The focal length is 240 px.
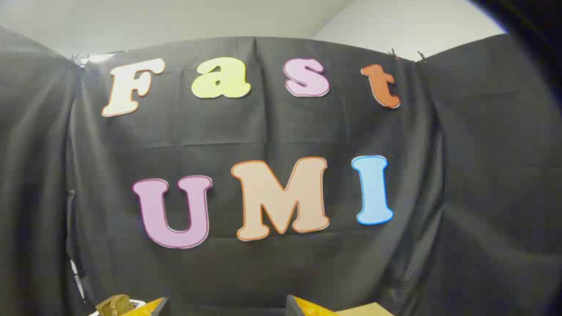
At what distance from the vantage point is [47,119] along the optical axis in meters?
0.63

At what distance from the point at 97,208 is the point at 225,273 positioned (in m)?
0.59

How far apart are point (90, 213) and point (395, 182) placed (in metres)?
1.29

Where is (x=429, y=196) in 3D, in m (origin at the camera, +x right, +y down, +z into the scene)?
(0.748, 0.165, 1.018)

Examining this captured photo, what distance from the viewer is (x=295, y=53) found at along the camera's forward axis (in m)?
1.06

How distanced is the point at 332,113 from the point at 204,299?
39.67 inches

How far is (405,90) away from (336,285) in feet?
3.90

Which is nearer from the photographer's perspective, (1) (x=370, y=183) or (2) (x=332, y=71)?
(1) (x=370, y=183)

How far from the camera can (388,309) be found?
0.82 meters

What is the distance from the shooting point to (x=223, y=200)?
82.2 cm

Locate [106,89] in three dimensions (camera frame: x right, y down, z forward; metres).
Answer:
(-0.754, -0.420, 0.850)

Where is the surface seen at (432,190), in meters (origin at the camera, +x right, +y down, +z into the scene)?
(0.770, 0.128, 1.027)

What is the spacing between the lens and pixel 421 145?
1.08 metres

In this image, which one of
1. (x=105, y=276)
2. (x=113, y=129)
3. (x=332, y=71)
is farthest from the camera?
(x=332, y=71)

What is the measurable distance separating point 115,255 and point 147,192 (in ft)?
1.05

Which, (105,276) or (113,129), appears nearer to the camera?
(105,276)

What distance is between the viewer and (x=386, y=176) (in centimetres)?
98.8

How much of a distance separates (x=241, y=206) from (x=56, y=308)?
34.94 inches

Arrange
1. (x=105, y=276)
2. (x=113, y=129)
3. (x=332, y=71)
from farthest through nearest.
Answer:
(x=332, y=71), (x=113, y=129), (x=105, y=276)

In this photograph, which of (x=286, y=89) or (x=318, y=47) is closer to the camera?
(x=286, y=89)

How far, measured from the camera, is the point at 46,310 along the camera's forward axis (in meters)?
0.35

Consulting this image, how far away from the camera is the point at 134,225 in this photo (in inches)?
28.76

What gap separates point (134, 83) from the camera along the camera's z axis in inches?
34.74
